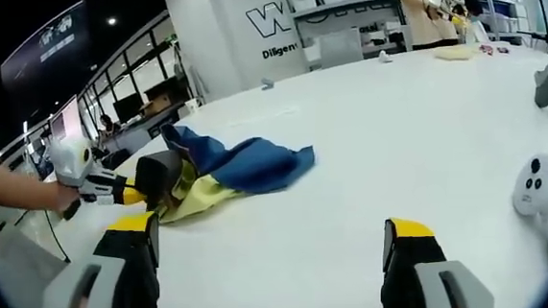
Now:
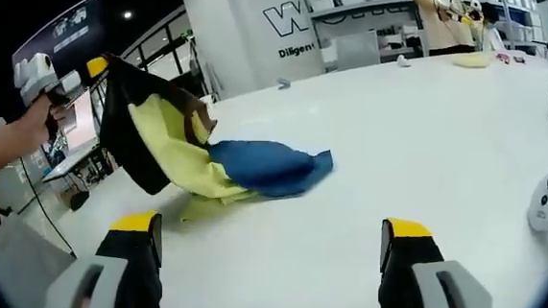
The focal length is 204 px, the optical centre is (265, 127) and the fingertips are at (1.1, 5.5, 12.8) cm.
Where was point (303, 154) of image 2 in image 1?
[286, 150]
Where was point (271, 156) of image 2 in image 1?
[256, 154]
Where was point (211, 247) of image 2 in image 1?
[202, 244]
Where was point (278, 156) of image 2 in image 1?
[263, 153]
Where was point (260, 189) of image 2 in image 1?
[247, 188]
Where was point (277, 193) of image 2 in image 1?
[263, 189]
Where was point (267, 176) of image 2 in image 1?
[253, 174]
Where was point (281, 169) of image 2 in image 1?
[266, 166]
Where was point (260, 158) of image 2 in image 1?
[246, 157]
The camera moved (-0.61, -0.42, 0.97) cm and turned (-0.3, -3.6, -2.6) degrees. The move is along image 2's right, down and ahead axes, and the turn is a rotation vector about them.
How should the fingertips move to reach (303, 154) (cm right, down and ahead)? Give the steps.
Match in image 1: (286, 150)
Lens distortion: small
Without the rotation = (286, 150) rotated by (0.3, 3.6, 2.6) degrees = (298, 150)
Parallax in x = 298 − 303 = -5 px, too small to triangulate
Estimated depth ≈ 28.9 cm
Right of the camera = (x − centre x) × depth / focal length = (303 − 265) × 28.9 / 204 = 5.4 cm
Down from the camera = (y − centre y) × depth / focal length = (154 − 127) × 28.9 / 204 = 3.8 cm
Offset = (right, down, depth) − fingertips = (5.4, 3.8, 28.9) − (1.1, 5.5, 12.8) = (4.3, -1.7, 16.1) cm
Would the fingertips close on that exact spot? no
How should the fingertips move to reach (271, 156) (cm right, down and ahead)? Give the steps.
Match in image 1: (256, 154)
Lens distortion: small
Without the rotation = (256, 154) rotated by (0.3, 3.6, 2.6) degrees = (268, 153)
Parallax in x = 268 − 271 = -3 px, too small to triangulate
Estimated depth ≈ 28.6 cm
Right of the camera = (x − centre x) × depth / focal length = (271 − 265) × 28.6 / 204 = 0.8 cm
Down from the camera = (y − centre y) × depth / focal length = (156 − 127) × 28.6 / 204 = 4.1 cm
Offset = (right, down, depth) − fingertips = (0.8, 4.1, 28.6) − (1.1, 5.5, 12.8) = (-0.3, -1.4, 15.8) cm
Would the fingertips close on that exact spot? no
